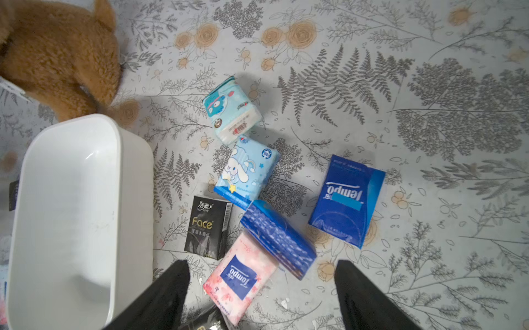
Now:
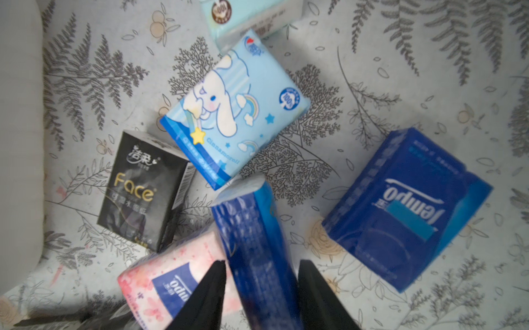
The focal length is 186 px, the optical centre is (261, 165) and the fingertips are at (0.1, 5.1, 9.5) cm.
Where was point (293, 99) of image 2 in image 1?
[268, 152]
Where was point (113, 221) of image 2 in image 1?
[193, 246]
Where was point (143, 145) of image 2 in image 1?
[204, 200]
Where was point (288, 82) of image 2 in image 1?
[264, 147]
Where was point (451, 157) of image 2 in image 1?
[355, 162]
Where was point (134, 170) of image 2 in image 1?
[201, 214]
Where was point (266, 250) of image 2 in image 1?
[272, 224]
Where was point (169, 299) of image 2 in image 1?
[232, 283]
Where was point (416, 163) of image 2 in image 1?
[338, 170]
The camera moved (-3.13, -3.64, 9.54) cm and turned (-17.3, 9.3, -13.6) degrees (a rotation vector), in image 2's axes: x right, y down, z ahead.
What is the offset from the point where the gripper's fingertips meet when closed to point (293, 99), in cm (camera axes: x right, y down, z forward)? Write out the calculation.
Match in image 1: (268, 152)
Lens distortion: small
Without the rotation = (268, 152) rotated by (17.3, -9.3, 13.6) degrees = (247, 91)
Parallax in x = 247 − 293 = -46 px
Pixels from centre = 247 − 261 = -14 px
Depth = (focal length × move right − pixels from centre × move ahead) ÷ parallax = (186 × (-3.13) − (-14) × 9.54) ÷ (-46) = (-582.18 − (-133.56)) ÷ (-46) = -448.62 ÷ (-46) = 9.8 cm
Right of the camera ≈ 1.7 cm
Down from the camera ≈ -3.2 cm
From the fingertips = (right, down, depth) − fingertips = (1.7, -3.2, 9.8) − (0.1, 5.1, 9.5) = (1.6, -8.3, 0.3) cm
Between the fingers? no
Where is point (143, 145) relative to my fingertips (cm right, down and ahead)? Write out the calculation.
Match in image 1: (204, 200)
Lens distortion: small
Without the rotation = (204, 200) rotated by (17.3, -9.3, 13.6) degrees = (169, 125)
Parallax in x = 169 − 143 = 26 px
Pixels from centre = 169 − 261 = -92 px
Depth = (focal length × move right − pixels from centre × move ahead) ÷ parallax = (186 × (-3.13) − (-92) × 9.54) ÷ 26 = (-582.18 − (-877.68)) ÷ 26 = 295.5 ÷ 26 = 11.4 cm
Right of the camera = (x − centre x) × depth ÷ focal length = (143 − 261) × 11.4 ÷ 186 = -7.2 cm
Down from the camera = (y − centre y) × depth ÷ focal length = (145 − 165) × 11.4 ÷ 186 = -1.2 cm
From the fingertips = (right, down, depth) − fingertips = (-7.2, -1.2, 11.4) − (0.1, 5.1, 9.5) = (-7.3, -6.3, 1.9) cm
Between the fingers? no
